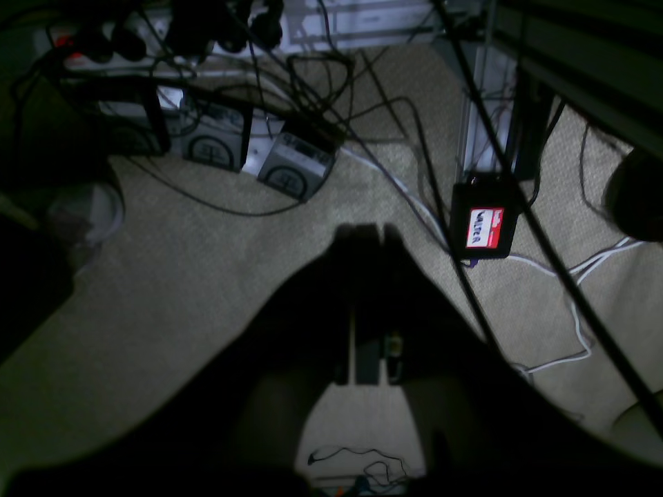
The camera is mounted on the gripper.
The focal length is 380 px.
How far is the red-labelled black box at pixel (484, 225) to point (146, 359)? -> 97.1 centimeters.
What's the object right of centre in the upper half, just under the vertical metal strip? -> It's a small black box with a red and white label that has handwriting on it.
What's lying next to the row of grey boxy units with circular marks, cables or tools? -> Cables are lying next to them, running loosely across the surface.
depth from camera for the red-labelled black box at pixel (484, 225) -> 56.0 centimeters.
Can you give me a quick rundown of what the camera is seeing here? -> It's a dim view of a grey-beige surface cluttered with loose black and white cables and some boxy electronics along the top. A dark, blurry gripper-like shape comes in from the bottom centre. More dark equipment sits around the edges of the frame.
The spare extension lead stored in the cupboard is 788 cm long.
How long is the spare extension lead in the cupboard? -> 788 cm
